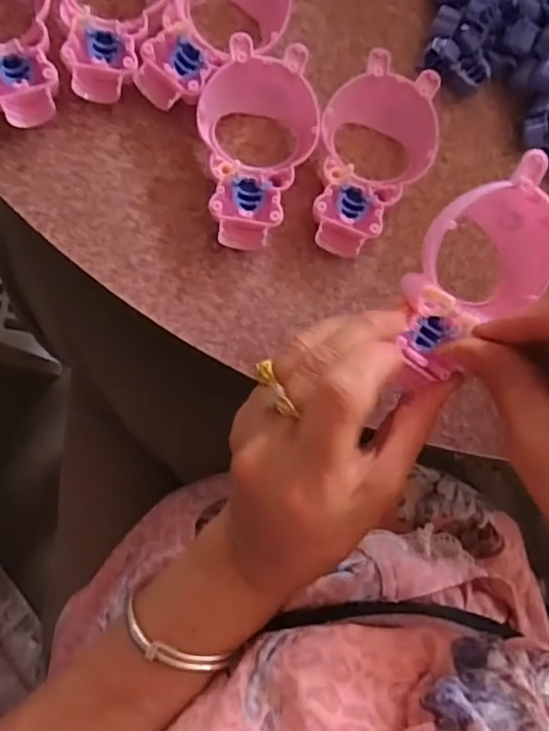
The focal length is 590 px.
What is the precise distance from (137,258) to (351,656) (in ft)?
0.694

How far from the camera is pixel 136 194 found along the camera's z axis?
0.308m

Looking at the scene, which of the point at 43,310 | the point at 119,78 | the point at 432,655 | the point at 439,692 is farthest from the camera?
the point at 43,310

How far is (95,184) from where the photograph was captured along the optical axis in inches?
12.02

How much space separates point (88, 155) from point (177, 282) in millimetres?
82

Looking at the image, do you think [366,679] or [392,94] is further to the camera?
[392,94]

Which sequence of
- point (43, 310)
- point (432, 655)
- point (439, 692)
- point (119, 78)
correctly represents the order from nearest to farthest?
1. point (439, 692)
2. point (432, 655)
3. point (119, 78)
4. point (43, 310)

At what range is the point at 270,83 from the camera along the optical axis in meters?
0.306

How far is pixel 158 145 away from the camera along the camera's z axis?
312 mm

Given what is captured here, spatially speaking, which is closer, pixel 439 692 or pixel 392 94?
pixel 439 692

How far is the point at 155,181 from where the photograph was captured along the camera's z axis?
31.1 cm

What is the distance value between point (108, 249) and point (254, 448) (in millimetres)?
147

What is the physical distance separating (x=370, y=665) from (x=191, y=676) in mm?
82

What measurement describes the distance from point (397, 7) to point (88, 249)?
0.224 m

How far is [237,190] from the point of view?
0.980 ft

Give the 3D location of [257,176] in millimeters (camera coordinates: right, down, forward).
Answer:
(-9, -97, 302)

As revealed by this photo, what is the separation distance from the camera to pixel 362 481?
0.236 m

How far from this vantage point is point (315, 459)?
0.204 m

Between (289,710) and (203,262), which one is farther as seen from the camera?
(203,262)

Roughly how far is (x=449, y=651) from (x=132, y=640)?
140 mm

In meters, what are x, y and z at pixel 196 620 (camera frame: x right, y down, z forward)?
(-0.035, 0.115, 0.265)

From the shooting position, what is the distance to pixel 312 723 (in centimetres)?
22.8

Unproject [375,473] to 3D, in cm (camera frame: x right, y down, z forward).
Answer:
(4.1, 4.4, 24.1)
